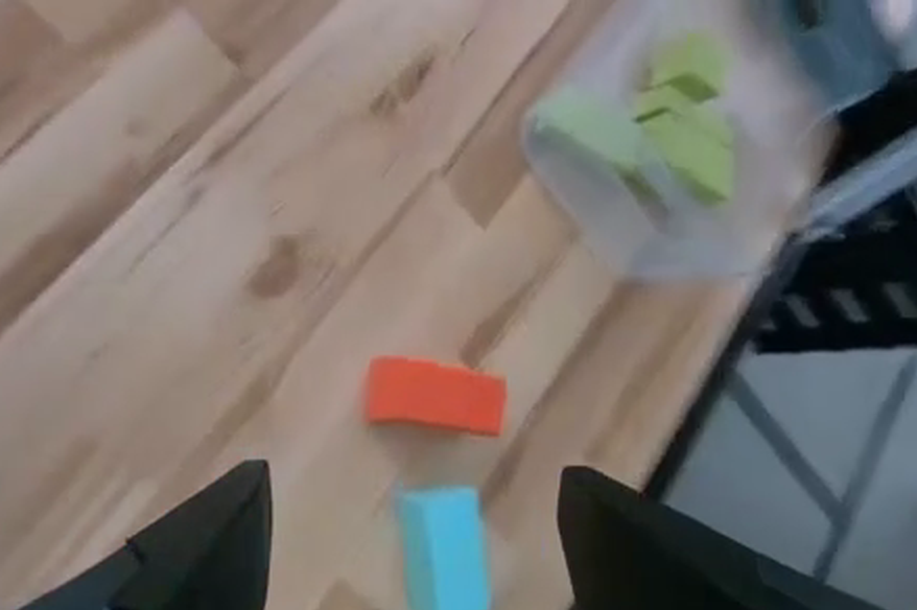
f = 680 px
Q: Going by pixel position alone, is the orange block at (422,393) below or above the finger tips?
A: The orange block at (422,393) appears above the finger tips in the picture.
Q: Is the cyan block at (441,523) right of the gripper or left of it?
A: Hmm, right.
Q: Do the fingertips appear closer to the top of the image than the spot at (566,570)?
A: Yes.
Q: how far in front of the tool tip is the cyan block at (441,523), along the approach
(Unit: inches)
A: Approx. 7.1 inches.
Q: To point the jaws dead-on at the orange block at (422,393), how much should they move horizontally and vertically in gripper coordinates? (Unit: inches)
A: Shift 0.5 inches right and 2.3 inches down.
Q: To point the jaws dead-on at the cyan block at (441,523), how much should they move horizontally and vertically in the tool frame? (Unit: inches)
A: The gripper should go 0.8 inches right and 4.5 inches down.
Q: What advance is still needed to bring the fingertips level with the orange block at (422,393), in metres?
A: About 0.197 metres along the axis.
